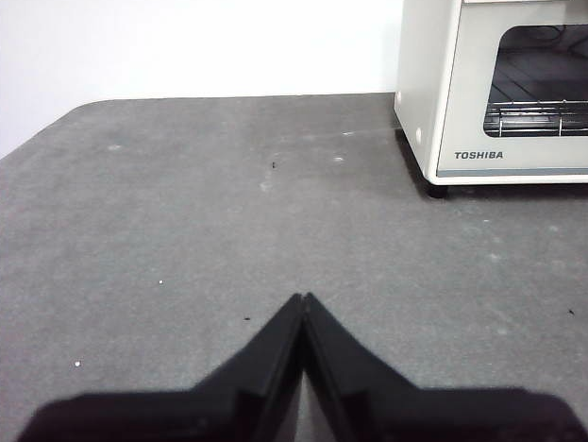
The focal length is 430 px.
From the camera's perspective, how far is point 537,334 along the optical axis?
0.883 ft

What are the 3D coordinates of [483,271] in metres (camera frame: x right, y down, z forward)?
(0.143, 0.038, 0.322)

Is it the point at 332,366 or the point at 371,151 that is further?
the point at 371,151

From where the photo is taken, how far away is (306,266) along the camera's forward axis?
33.5 centimetres

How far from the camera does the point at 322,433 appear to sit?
0.094 m

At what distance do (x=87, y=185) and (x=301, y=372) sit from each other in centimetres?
42.2

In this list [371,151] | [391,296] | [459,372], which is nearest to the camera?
[459,372]

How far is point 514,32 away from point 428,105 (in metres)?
0.086

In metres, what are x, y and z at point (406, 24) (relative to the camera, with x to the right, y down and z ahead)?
(0.126, -0.221, 0.481)

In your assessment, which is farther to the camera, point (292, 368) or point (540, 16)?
point (540, 16)

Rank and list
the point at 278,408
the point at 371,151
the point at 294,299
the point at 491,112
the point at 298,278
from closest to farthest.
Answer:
the point at 278,408
the point at 294,299
the point at 298,278
the point at 491,112
the point at 371,151

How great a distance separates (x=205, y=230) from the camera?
38.4cm

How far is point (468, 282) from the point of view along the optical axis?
12.31 inches

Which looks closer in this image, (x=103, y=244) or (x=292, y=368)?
(x=292, y=368)

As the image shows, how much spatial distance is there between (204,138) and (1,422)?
1.318 feet

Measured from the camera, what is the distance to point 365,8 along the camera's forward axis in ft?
2.113

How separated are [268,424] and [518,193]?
0.413 metres

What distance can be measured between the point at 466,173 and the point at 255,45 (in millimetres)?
432

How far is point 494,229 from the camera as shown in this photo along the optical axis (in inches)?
14.47

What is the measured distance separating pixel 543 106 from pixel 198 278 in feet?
1.011

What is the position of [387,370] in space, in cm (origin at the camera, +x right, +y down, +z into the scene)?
(1.8, 3.0, 8.5)

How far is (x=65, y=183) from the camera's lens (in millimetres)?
472

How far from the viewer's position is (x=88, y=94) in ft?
2.379
